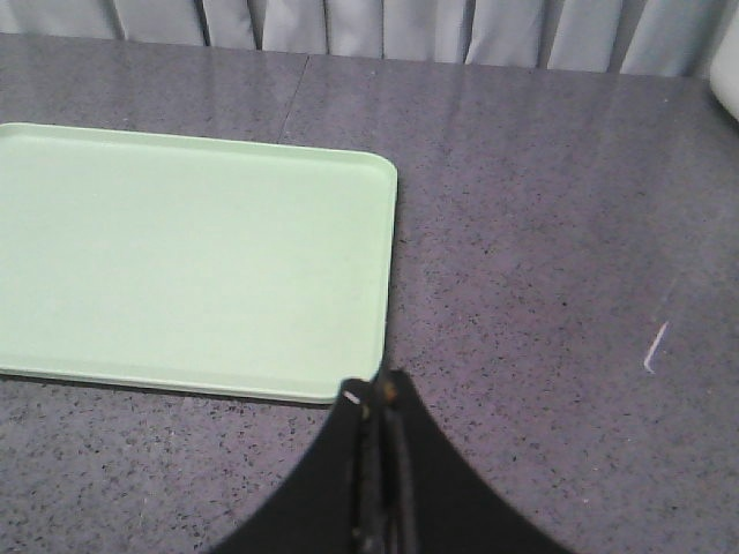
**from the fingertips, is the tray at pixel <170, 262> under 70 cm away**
Yes.

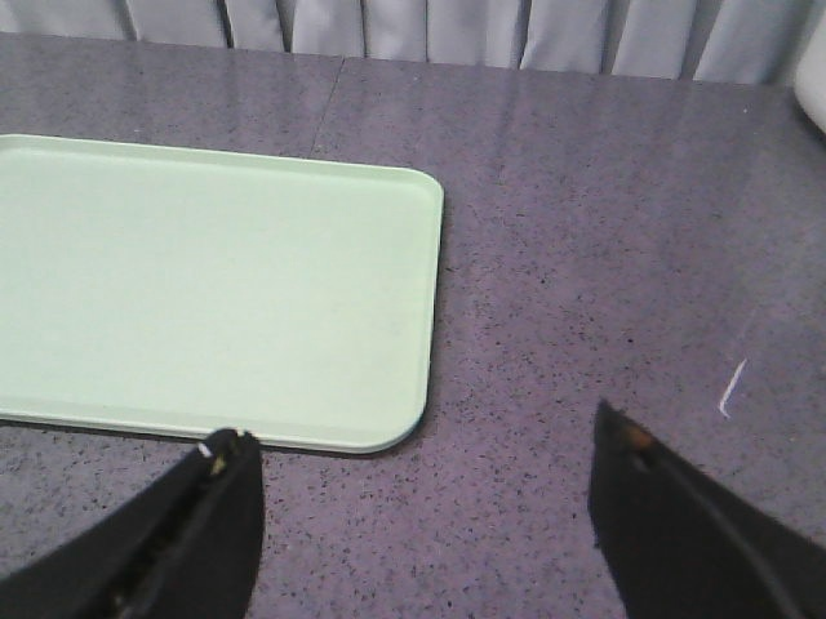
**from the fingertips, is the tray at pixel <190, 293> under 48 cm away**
Yes.

